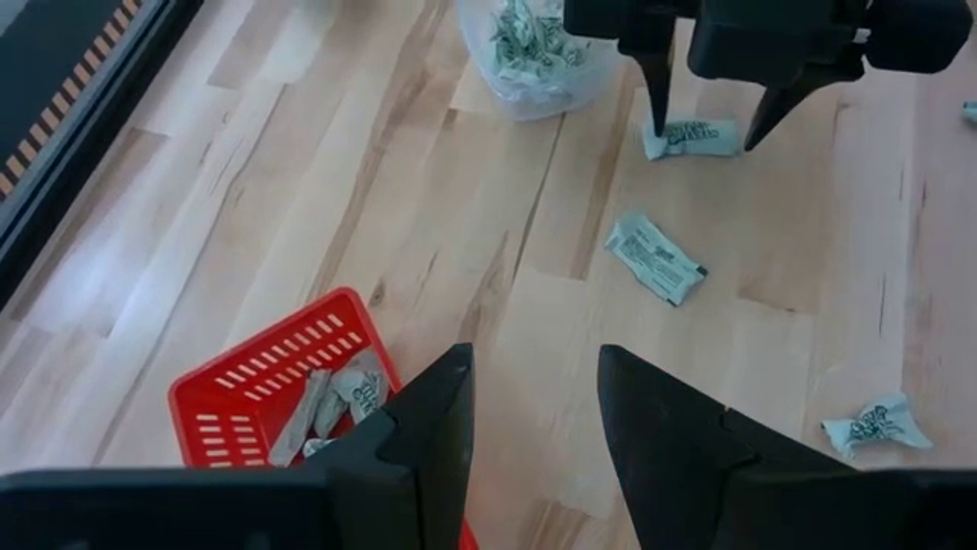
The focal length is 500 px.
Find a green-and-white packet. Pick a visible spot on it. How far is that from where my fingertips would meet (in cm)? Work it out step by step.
Where the fingertips would meet: pixel (538, 366), depth ≈ 11.0 cm
Green-and-white packet: pixel (669, 274), depth ≈ 29.9 cm
Ahead = object depth - fingertip depth = 29.9 - 11.0 = 18.9 cm
Right of the fingertips ≈ 9.7 cm
Down from the fingertips ≈ -2.2 cm
Total distance = sqrt(ahead^2 + right^2 + down^2) = sqrt(18.9^2 + 9.7^2 + (-2.2)^2) = 21.4 cm
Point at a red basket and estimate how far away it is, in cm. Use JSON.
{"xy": [235, 397], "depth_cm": 28.8}
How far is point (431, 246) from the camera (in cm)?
33.2
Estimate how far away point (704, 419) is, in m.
0.07
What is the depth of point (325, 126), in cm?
38.2
